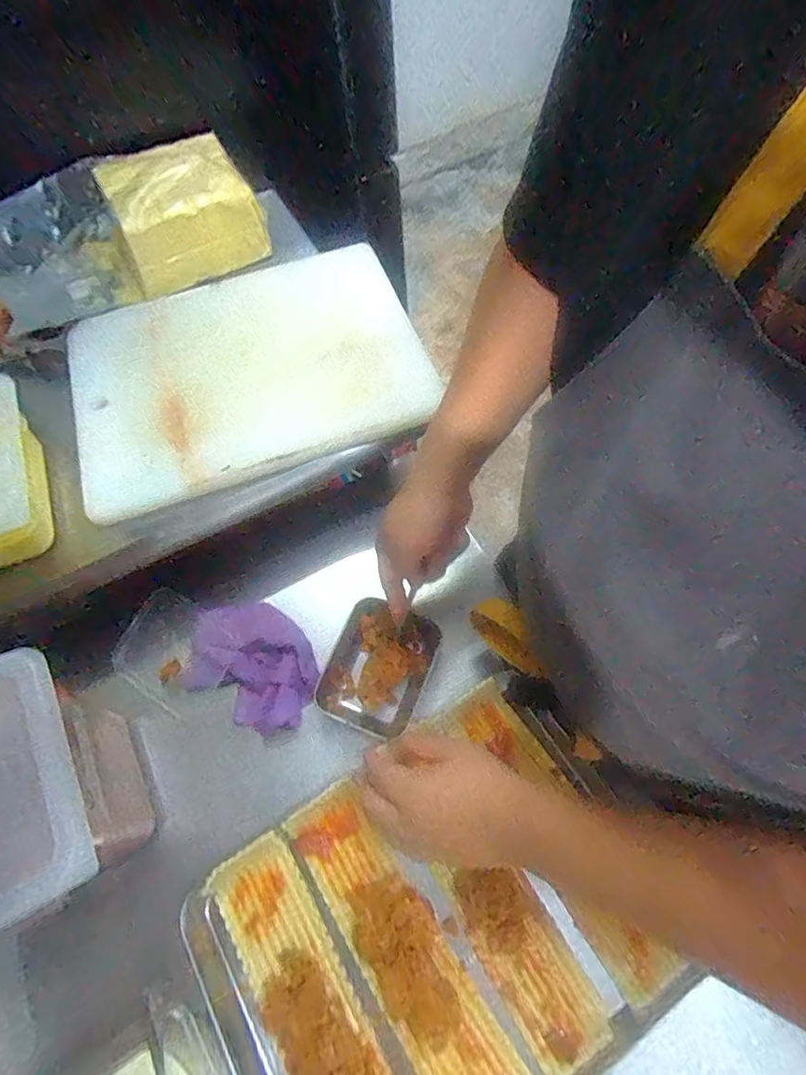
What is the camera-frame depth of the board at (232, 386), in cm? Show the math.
Edges: (76, 439), (418, 333)
Actual size across the line of sight ≈ 42.9 cm
Apparent size = sqrt((418 - 76)^2 + (439 - 333)^2) = 358 px
Focal length ≈ 520 px
Distance = focal length * actual size / apparent size = 520 * 42.9 / 358 = 62.3 cm
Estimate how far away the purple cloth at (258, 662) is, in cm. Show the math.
Edges: (191, 632), (314, 694)
Actual size across the line of sight ≈ 15.5 cm
Apparent size = sqrt((314 - 191)^2 + (694 - 632)^2) = 138 px
Distance = focal length * actual size / apparent size = 520 * 15.5 / 138 = 58.4 cm
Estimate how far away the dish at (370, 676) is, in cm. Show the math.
Edges: (409, 611), (361, 731)
Actual size across the line of sight ≈ 13.9 cm
Apparent size = sqrt((409 - 361)^2 + (731 - 611)^2) = 129 px
Distance = focal length * actual size / apparent size = 520 * 13.9 / 129 = 56.0 cm
